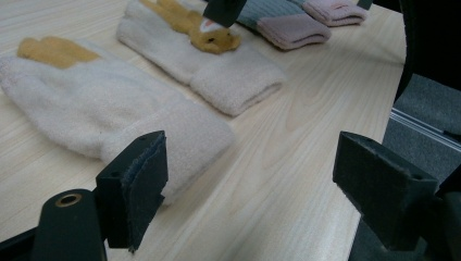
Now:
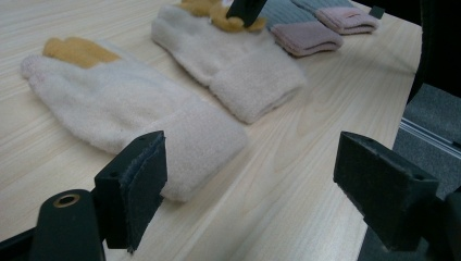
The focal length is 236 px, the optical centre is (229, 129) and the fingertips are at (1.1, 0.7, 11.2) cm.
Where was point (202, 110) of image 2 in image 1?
[186, 108]
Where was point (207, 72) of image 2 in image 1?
[187, 70]
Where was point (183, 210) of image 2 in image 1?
[167, 213]
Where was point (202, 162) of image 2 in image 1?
[186, 163]
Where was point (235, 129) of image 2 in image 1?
[220, 127]
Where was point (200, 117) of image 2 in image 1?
[184, 116]
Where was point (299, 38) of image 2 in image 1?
[286, 31]
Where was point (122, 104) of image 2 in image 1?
[100, 105]
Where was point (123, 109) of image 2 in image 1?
[102, 110]
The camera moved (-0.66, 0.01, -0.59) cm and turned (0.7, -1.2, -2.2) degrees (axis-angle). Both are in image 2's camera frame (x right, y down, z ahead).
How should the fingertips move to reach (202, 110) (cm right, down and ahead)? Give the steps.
Same point in image 1: (186, 108)
Lens distortion: small
Without the rotation = (186, 108) rotated by (-0.7, 1.2, 2.2) degrees = (192, 109)
Disparity in x = 192 - 202 = -10 px
Pixels from centre = 192 - 229 = -37 px
Depth = (focal length · move right - pixels from centre · move ahead) / disparity = (236 · (-0.66) - (-37) · (-0.59)) / (-10) = (-155.76 - 21.83) / (-10) = -177.59 / (-10) = 17.8 cm
Right of the camera = (x - centre x) · depth / focal length = (202 - 229) · 17.8 / 236 = -2.0 cm
Down from the camera = (y - centre y) · depth / focal length = (110 - 129) · 17.8 / 236 = -1.4 cm
From the fingertips = (right, down, depth) - fingertips = (-2.0, -1.4, 17.8) - (1.1, 0.7, 11.2) = (-3.1, -2.1, 6.6) cm
Between the fingers? no
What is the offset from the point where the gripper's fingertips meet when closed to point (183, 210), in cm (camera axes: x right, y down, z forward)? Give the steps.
Same point in image 1: (167, 213)
Lens distortion: small
Without the rotation = (167, 213) rotated by (-0.7, 1.2, 2.2) degrees = (169, 213)
Disparity in x = 169 - 183 = -14 px
Pixels from centre = 169 - 229 = -60 px
Depth = (focal length · move right - pixels from centre · move ahead) / disparity = (236 · (-0.66) - (-60) · (-0.59)) / (-14) = (-155.76 - 35.4) / (-14) = -191.16 / (-14) = 13.7 cm
Right of the camera = (x - centre x) · depth / focal length = (183 - 229) · 13.7 / 236 = -2.7 cm
Down from the camera = (y - centre y) · depth / focal length = (210 - 129) · 13.7 / 236 = 4.7 cm
From the fingertips = (right, down, depth) - fingertips = (-2.7, 4.7, 13.7) - (1.1, 0.7, 11.2) = (-3.8, 4.0, 2.5) cm
Between the fingers? no
